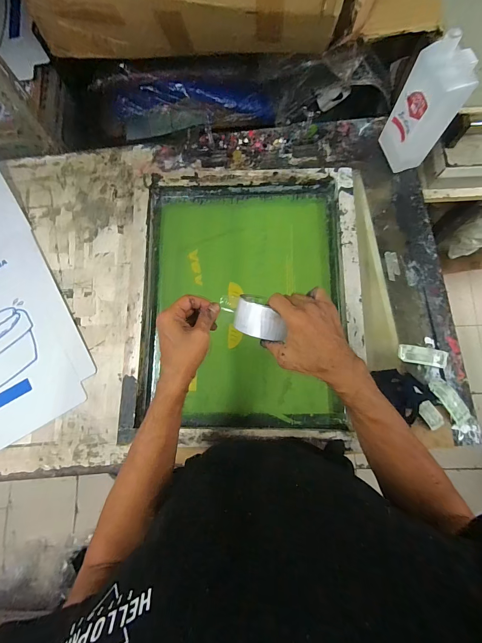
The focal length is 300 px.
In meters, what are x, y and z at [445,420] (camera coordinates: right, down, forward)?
(0.367, 0.178, 0.542)

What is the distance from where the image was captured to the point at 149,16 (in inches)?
19.67

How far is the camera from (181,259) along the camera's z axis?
644 millimetres

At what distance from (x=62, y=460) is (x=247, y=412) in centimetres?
36.6

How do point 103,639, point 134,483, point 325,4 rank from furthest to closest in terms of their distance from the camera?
point 325,4 → point 134,483 → point 103,639

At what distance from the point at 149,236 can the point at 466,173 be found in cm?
69.7

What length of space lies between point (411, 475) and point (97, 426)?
53.4 centimetres

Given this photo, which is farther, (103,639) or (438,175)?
(438,175)

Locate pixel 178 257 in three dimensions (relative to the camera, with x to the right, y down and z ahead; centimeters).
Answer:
(-13.3, -13.6, 64.4)

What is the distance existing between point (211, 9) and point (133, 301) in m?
0.497

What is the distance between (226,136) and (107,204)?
1.026 feet

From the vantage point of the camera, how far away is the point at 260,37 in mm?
534

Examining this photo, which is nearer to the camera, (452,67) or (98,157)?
(452,67)

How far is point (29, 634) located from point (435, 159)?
97.9 cm

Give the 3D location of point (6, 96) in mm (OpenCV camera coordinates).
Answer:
(-456, -438, 587)

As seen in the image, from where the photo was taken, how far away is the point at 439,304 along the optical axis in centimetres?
59.1

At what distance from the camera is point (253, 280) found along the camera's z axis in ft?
2.072

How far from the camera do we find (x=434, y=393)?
21.82 inches

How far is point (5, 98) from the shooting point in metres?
0.590

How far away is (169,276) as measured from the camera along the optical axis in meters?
0.629

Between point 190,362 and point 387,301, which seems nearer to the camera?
point 190,362

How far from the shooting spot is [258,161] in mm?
683

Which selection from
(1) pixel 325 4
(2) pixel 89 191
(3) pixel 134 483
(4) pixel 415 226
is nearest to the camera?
(3) pixel 134 483
